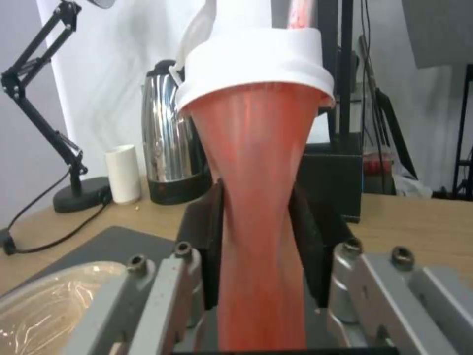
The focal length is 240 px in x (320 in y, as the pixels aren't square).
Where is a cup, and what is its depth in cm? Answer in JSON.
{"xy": [122, 161], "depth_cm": 54.8}
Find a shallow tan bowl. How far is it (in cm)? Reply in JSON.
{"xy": [40, 314], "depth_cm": 20.9}
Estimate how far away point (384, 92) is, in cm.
225.2
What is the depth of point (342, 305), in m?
0.083
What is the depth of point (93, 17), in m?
0.732
